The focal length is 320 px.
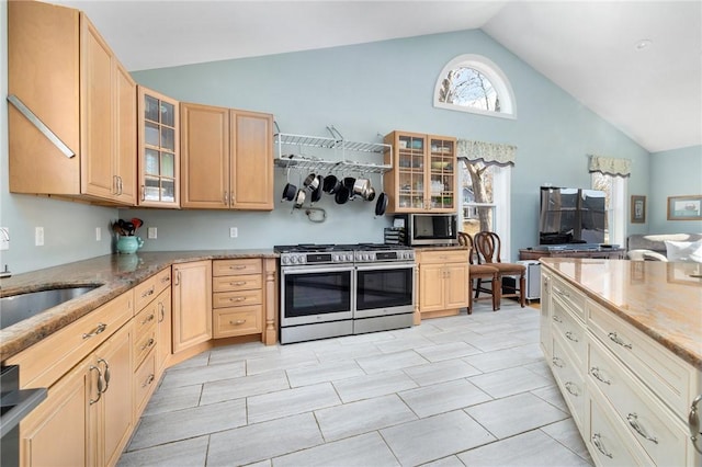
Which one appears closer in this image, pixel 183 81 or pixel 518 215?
pixel 183 81

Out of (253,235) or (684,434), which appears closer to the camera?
(684,434)

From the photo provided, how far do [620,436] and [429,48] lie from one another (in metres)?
4.52

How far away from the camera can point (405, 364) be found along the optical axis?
2596 millimetres

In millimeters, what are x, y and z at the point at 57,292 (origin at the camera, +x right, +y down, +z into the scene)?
(-1378, 276, 1499)

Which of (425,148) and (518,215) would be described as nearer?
(425,148)

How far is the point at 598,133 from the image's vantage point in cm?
551

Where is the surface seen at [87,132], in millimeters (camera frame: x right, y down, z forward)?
(-1464, -563, 1772)

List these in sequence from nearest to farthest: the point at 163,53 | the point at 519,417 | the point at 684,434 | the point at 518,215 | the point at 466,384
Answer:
the point at 684,434 < the point at 519,417 < the point at 466,384 < the point at 163,53 < the point at 518,215

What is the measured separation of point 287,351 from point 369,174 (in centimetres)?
228

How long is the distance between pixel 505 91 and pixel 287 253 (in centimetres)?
426

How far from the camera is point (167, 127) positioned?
2.82 meters

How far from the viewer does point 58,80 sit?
1.68 meters

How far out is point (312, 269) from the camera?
3.05 meters

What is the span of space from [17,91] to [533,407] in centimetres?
340

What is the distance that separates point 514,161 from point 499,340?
2952 millimetres

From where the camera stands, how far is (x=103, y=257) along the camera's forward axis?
2609 mm

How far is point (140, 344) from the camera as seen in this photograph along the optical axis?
178cm

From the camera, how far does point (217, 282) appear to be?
2852 millimetres

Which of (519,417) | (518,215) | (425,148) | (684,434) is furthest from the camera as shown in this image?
(518,215)

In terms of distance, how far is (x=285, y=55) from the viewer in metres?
3.62

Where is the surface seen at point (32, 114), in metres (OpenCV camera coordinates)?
(-1.64, -0.61, 1.65)

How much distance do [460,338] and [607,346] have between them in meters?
1.94
